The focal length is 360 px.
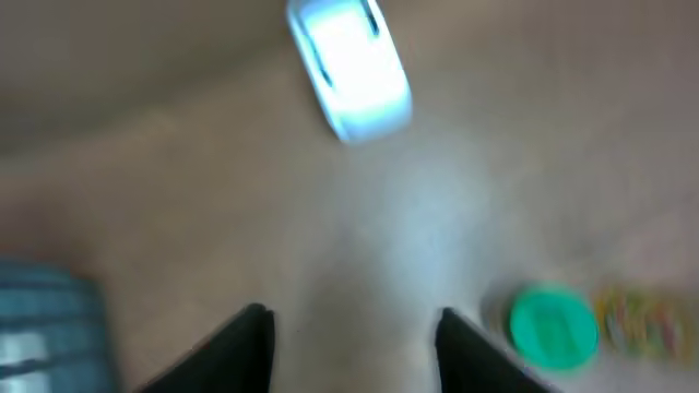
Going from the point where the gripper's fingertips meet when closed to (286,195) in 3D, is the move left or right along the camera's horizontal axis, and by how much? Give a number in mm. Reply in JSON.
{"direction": "left", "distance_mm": 72}

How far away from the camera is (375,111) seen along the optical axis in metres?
0.40

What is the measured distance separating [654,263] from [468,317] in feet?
0.63

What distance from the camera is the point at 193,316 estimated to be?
1.264 feet

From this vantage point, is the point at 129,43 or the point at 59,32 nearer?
the point at 59,32

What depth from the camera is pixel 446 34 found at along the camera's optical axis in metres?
0.42

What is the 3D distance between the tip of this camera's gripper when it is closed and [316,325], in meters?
0.29

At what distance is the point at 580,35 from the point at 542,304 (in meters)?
0.32

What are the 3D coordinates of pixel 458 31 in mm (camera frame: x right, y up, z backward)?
(129, 200, -424)

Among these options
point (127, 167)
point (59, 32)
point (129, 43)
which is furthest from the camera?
point (127, 167)

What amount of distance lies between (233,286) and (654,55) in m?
0.54

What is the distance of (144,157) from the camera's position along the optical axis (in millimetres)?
431

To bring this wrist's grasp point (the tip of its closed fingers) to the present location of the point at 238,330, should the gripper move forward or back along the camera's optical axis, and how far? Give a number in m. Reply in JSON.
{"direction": "back", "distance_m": 0.019}

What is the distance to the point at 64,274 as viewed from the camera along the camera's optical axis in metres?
0.36

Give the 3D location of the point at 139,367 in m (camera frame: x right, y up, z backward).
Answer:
(-0.229, -0.184, -0.380)

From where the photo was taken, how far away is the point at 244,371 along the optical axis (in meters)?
0.08

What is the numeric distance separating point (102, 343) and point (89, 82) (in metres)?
0.29

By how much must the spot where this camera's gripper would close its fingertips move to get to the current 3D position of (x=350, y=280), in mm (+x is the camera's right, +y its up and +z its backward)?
(0, -54, -282)

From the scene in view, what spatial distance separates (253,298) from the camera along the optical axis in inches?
15.08

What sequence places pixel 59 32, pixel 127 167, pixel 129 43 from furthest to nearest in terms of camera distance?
pixel 127 167
pixel 129 43
pixel 59 32

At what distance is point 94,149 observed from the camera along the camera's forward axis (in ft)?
1.45

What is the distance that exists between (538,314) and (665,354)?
17.3 centimetres

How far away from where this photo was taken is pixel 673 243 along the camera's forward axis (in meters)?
0.35

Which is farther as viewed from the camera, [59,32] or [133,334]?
[133,334]

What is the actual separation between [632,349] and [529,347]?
152mm

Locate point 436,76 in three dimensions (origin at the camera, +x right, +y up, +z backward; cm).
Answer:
(10.0, 14.1, -41.4)
